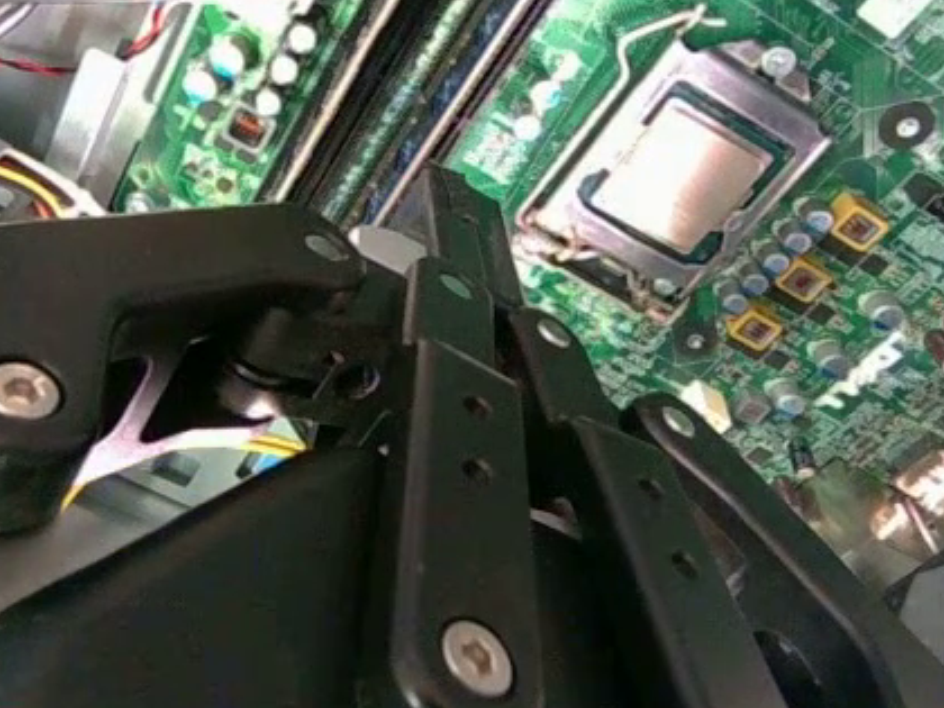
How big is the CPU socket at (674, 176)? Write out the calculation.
Real span ≈ 6.9 cm
Edge pixels: (597, 284), (763, 54)
Span in the image = √((763 - 597)² + (284 - 54)²) = 284 px
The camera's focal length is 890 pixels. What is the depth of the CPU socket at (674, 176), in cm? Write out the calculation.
Depth = focal length × real span / span in the image = 890 × 6.9 / 284 = 21.6 cm
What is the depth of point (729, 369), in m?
0.25
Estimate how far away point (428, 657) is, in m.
0.06
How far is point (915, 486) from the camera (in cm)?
26.2
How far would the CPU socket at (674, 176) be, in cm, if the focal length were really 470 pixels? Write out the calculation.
Depth = focal length × real span / span in the image = 470 × 6.9 / 284 = 11.4 cm
